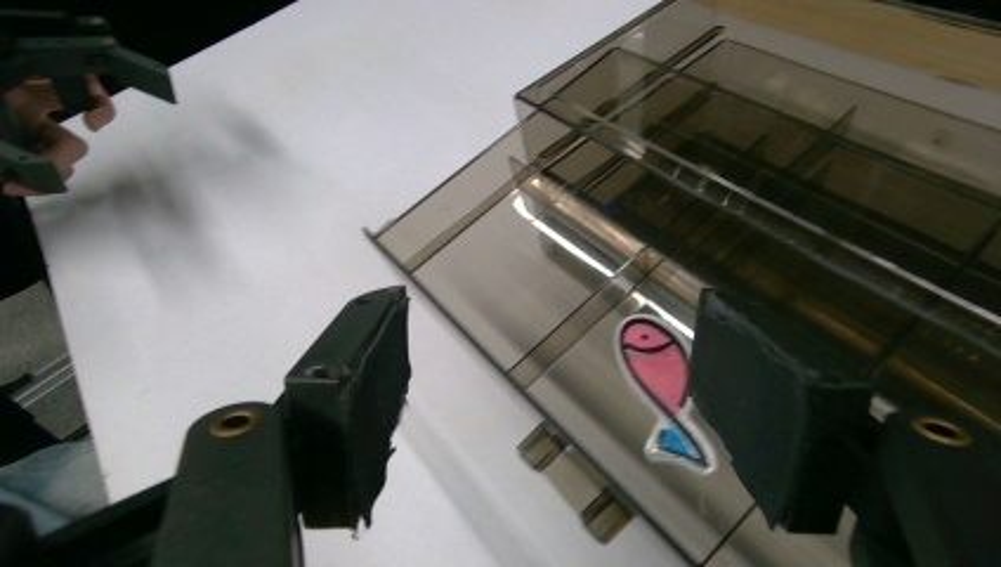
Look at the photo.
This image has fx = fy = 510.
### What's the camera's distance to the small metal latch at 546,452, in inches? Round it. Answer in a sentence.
Seen from the camera, the small metal latch at 546,452 lies at a depth of 6in.

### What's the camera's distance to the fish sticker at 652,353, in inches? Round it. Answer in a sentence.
Seen from the camera, the fish sticker at 652,353 lies at a depth of 6in.

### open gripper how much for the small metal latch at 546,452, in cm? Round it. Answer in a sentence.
The breadth of the small metal latch at 546,452 is about 1cm.

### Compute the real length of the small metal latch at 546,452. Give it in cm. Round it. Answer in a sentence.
Measured end to end, the small metal latch at 546,452 is approximately 3cm.

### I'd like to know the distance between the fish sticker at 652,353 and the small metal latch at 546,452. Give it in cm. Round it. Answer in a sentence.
From the fish sticker at 652,353 to the small metal latch at 546,452 it is 5cm.

